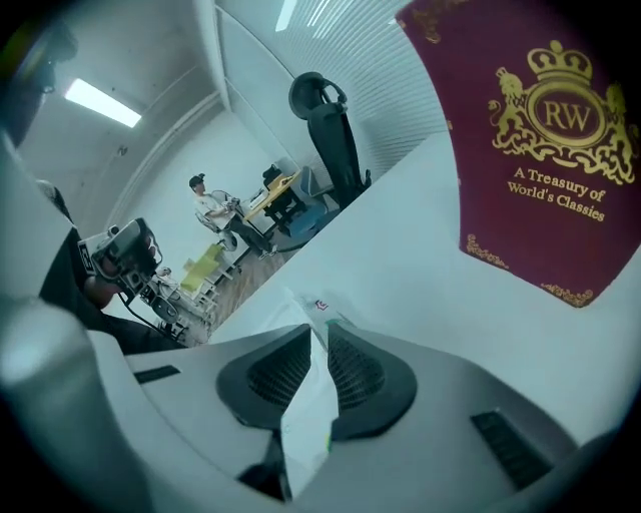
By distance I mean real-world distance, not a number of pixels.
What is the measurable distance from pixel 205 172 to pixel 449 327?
357.9 cm

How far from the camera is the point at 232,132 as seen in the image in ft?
7.11

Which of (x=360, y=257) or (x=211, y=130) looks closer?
(x=360, y=257)

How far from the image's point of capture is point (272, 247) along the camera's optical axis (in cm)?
231.0

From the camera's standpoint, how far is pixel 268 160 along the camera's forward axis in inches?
102.86

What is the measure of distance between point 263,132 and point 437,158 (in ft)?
7.73

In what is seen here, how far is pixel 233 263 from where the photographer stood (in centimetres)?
286.7

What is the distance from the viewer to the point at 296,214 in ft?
8.92

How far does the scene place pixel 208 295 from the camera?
255.3 centimetres

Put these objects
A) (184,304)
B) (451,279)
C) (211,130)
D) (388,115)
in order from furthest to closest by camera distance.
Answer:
(211,130)
(184,304)
(388,115)
(451,279)

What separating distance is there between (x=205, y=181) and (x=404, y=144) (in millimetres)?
3288

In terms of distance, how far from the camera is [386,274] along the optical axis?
0.19 m

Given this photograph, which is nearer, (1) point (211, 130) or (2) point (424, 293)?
(2) point (424, 293)

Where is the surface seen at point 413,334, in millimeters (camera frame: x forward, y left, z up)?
(128, -92, -82)

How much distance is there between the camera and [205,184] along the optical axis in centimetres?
240.2

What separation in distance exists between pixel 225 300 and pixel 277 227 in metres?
1.64

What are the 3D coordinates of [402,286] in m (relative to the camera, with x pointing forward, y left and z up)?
(0.170, -0.098, -0.041)

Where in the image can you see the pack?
(305, 422)
